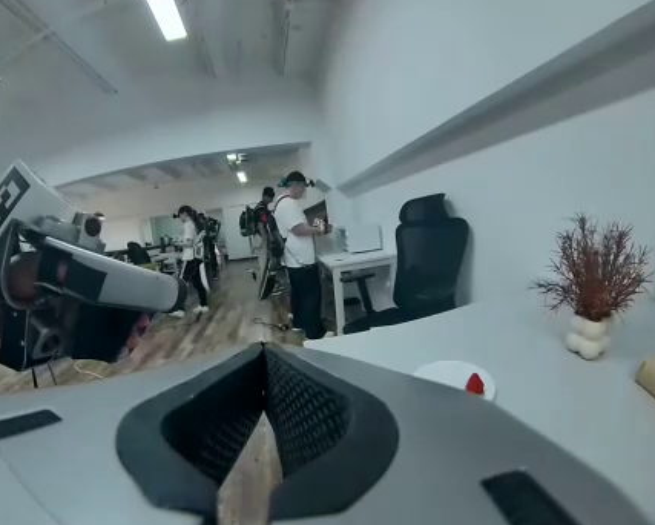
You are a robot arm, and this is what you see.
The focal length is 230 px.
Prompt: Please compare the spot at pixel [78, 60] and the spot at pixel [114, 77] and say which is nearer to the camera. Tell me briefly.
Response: Closer: the spot at pixel [78, 60]

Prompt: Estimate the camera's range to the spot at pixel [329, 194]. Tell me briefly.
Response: 2.96m, roughly.

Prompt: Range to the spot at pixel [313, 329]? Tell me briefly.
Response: Its depth is about 2.19m.

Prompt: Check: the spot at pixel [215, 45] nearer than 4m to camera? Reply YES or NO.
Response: YES

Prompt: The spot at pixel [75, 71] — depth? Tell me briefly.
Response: 1.16m or so.

